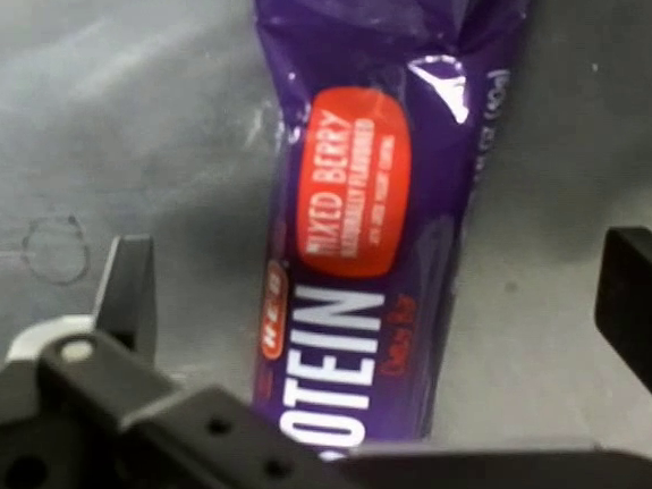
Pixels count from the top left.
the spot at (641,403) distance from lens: 190 mm
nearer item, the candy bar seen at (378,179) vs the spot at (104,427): the spot at (104,427)
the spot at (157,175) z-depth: 164 mm
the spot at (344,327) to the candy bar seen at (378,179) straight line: 31 mm
